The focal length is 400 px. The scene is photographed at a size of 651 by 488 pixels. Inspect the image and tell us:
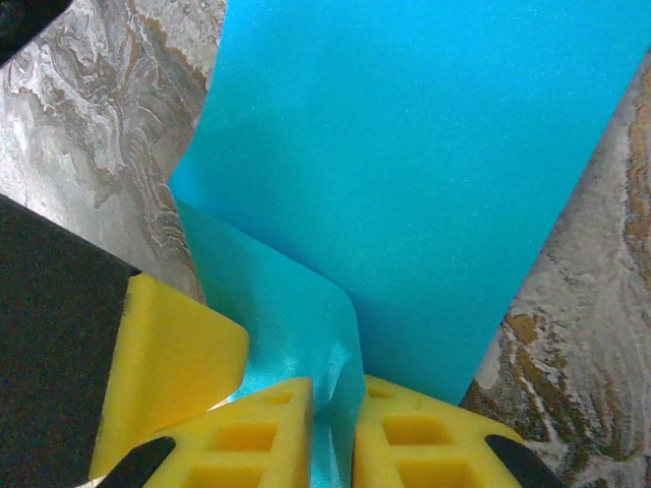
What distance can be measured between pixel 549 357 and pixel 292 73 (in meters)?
0.085

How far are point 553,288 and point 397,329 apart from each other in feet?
0.105

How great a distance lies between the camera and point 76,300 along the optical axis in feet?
0.217

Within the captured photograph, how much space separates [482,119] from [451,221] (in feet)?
0.068

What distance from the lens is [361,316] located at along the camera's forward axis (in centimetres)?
9.1

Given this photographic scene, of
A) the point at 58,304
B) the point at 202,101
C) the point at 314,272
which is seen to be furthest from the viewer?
the point at 202,101

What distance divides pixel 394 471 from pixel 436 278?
3.9cm

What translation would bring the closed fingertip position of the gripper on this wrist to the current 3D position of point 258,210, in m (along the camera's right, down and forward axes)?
(-0.019, -0.044, 0.013)

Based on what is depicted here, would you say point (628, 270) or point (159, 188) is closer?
point (628, 270)

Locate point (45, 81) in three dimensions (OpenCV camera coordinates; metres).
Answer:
(-0.117, -0.068, 0.164)

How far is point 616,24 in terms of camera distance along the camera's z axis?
66 millimetres

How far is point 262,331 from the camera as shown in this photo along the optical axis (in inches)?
4.08

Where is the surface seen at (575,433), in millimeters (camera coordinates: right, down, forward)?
(46, 35, 72)

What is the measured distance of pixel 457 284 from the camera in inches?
3.18

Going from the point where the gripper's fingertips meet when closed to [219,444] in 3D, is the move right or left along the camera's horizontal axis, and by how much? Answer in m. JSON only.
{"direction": "left", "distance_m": 0.020}

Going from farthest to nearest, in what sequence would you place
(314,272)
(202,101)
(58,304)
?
(202,101)
(314,272)
(58,304)

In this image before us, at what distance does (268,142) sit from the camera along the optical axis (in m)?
0.103

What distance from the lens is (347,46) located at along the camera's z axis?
3.56 inches

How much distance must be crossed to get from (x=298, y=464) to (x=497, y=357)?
4.4 cm

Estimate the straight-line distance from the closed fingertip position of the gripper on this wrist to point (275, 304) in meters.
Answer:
0.026

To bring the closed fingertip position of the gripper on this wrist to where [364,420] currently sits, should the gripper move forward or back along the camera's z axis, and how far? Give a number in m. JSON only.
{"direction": "back", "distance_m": 0.024}

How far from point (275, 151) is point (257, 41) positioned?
0.099ft

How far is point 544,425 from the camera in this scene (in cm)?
7.5

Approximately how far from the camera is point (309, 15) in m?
0.095

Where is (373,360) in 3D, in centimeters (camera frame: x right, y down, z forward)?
(1.1, 2.6, 9.0)

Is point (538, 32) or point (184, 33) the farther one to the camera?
point (184, 33)

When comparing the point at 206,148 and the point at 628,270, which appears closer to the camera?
the point at 628,270
